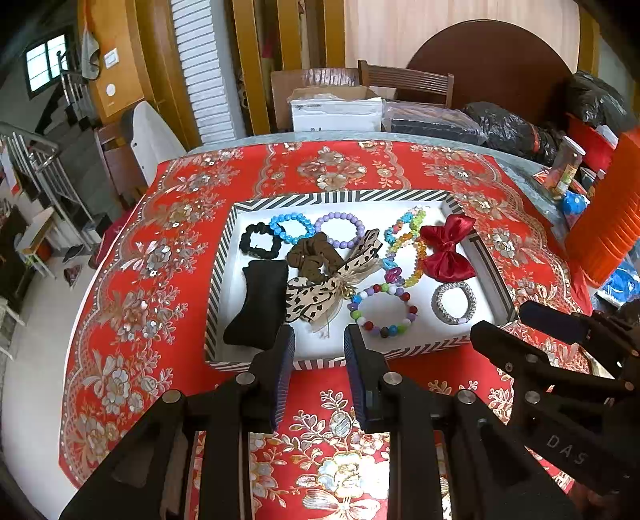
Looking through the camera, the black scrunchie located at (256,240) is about 332 millimetres away.
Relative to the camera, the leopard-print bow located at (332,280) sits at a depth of 260 millimetres.
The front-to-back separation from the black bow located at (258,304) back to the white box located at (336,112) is 351 millimetres.
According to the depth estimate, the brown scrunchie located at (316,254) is 278 millimetres from the camera.
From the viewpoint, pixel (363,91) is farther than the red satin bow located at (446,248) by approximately 414 millimetres.
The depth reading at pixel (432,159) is 471 millimetres.
